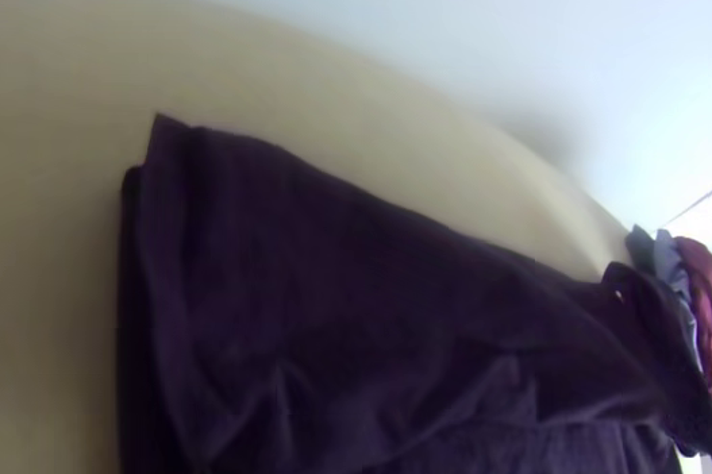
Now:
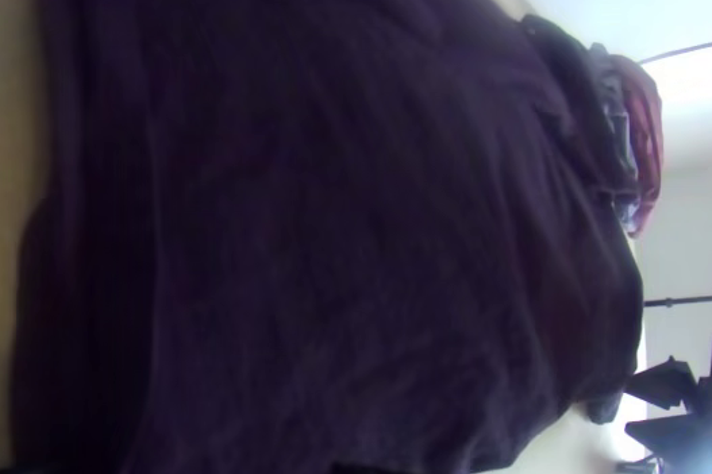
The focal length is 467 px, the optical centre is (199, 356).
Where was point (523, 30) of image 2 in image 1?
[610, 295]
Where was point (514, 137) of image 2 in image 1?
out of view
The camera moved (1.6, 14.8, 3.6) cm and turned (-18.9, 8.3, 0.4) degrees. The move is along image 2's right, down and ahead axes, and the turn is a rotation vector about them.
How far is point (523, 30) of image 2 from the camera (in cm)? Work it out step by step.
In image 1: (610, 295)
Lens distortion: too large to triangulate
Depth ≈ 25.9 cm
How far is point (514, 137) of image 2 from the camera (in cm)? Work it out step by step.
In image 1: out of view, so can't triangulate
Depth ≈ 24.0 cm
